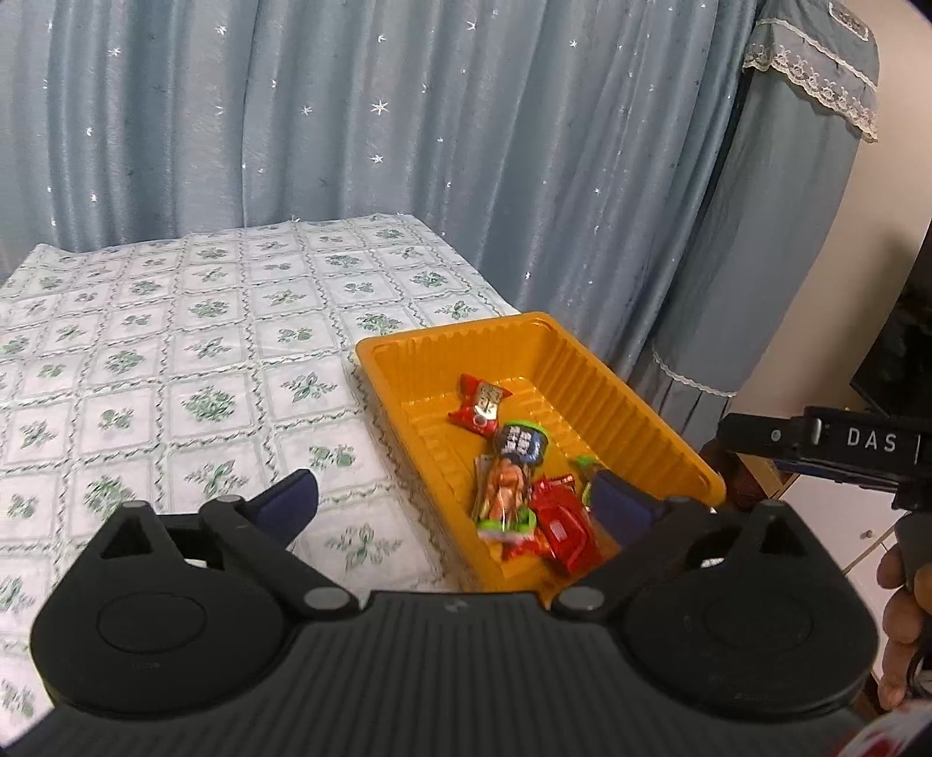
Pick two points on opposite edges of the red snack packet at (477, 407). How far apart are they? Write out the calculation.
Physical span ≈ 4.7 cm
Edge pixels: (469, 429), (487, 382)
Span in pixels = √((487 - 469)² + (429 - 382)²) = 50 px
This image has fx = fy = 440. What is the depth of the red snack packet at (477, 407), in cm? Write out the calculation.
Distance from the camera = focal length × physical span / span in pixels = 440 × 4.7 / 50 = 41.4 cm
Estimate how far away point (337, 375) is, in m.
0.425
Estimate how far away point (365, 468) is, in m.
0.345
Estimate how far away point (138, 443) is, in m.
0.308
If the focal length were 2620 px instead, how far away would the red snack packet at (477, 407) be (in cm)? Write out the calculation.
Distance from the camera = focal length × physical span / span in pixels = 2620 × 4.7 / 50 = 246.3 cm
